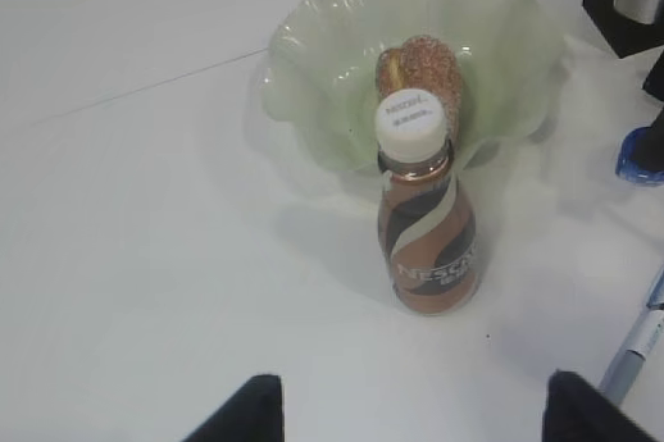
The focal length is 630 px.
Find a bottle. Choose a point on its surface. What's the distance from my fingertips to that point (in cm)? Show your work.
Where the fingertips would meet: at (413, 418), depth ≈ 12.0 cm
Bottle: at (427, 228), depth ≈ 32.5 cm
Forward = object depth − fingertip depth = 32.5 − 12.0 = 20.5 cm
Right of the fingertips ≈ 1.1 cm
Down from the fingertips ≈ -4.4 cm
Straight-line distance = √(forward² + right² + down²) = √(20.5² + 1.1² + (-4.4)²) = 21.0 cm
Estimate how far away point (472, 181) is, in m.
0.458
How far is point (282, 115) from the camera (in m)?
0.445
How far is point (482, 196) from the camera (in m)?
0.449
